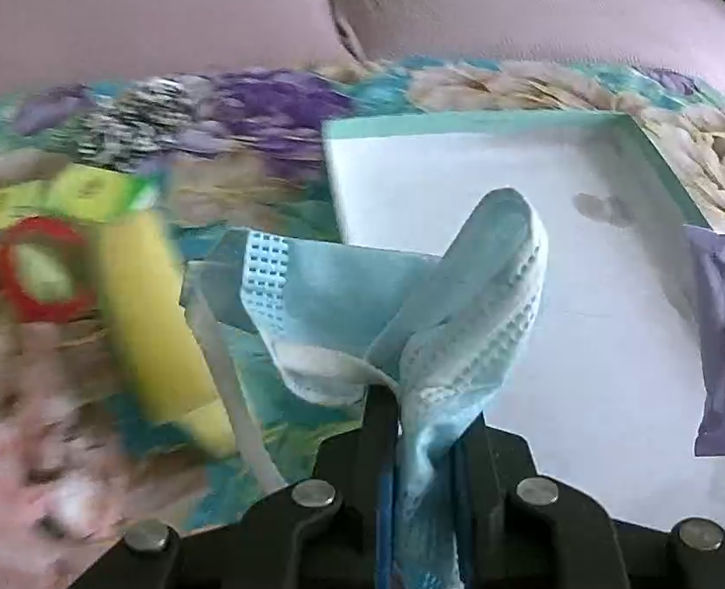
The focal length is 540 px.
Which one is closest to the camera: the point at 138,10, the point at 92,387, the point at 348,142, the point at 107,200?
the point at 92,387

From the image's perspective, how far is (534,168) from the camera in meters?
0.35

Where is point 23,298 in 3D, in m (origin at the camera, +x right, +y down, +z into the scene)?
(-0.167, 0.005, 0.225)

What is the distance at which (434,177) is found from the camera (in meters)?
0.34

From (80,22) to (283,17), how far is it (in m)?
0.23

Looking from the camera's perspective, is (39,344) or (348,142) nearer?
(39,344)

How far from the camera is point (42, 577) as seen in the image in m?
0.15

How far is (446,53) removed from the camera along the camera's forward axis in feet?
1.59

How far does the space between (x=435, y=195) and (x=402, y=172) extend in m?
0.03

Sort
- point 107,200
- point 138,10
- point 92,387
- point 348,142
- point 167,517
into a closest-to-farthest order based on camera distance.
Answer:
point 167,517 < point 92,387 < point 107,200 < point 348,142 < point 138,10

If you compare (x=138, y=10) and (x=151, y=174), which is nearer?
(x=151, y=174)

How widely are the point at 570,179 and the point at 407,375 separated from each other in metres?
0.29

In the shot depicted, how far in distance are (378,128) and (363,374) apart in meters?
0.25

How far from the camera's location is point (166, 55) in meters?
0.44

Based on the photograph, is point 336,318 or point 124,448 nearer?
point 336,318

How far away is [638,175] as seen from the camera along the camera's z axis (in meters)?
0.35

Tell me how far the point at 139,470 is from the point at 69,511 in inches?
1.61

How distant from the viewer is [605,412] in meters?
0.25

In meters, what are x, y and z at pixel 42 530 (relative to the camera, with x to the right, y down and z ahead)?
(-0.141, 0.104, 0.186)

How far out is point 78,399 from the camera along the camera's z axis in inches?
9.43

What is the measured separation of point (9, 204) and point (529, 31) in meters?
0.52

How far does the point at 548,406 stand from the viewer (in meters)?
0.25

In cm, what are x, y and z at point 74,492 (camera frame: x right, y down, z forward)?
(-12.6, 8.7, 19.7)
